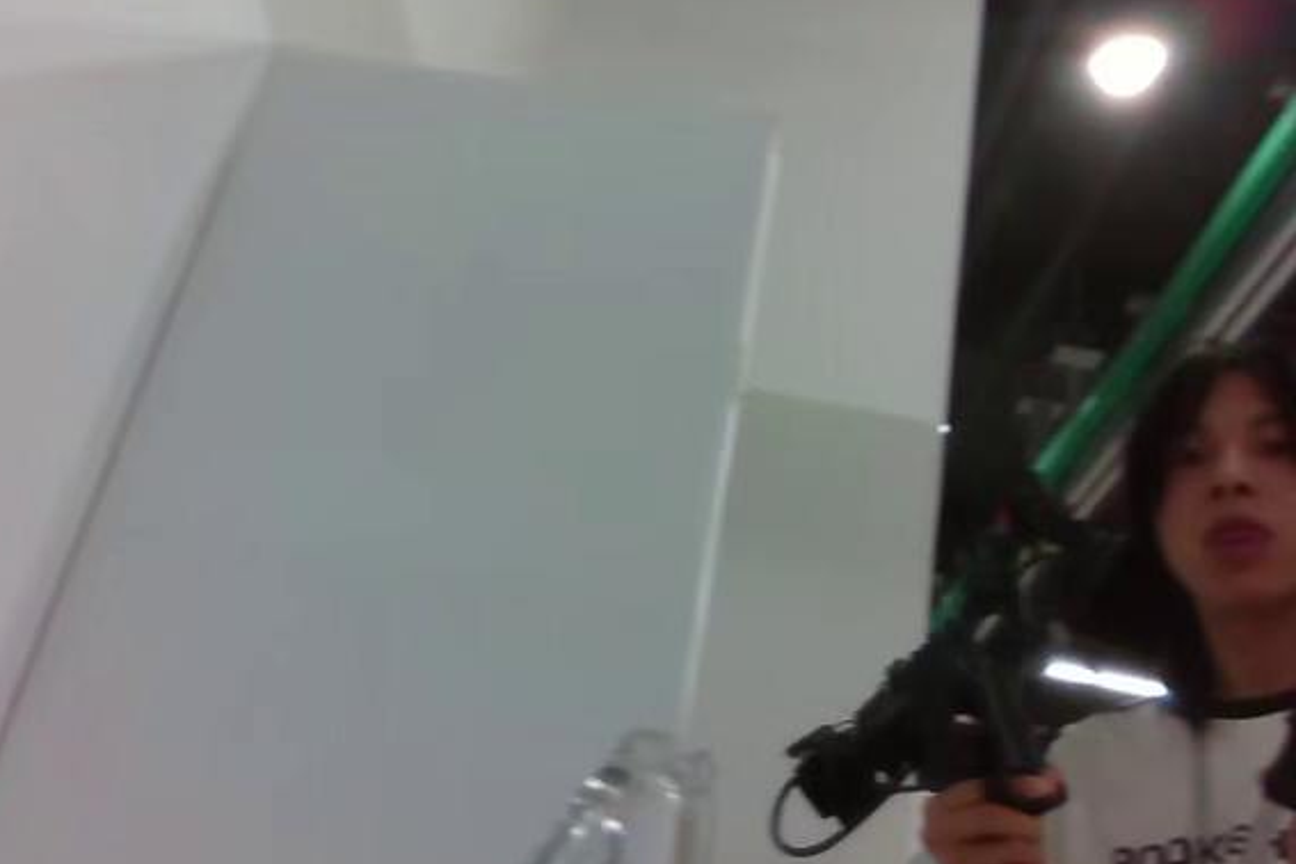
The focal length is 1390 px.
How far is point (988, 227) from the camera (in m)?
4.361
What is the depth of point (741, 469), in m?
2.008
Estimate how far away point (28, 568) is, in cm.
84.3
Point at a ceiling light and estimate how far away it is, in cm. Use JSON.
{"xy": [1125, 65], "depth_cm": 340.8}
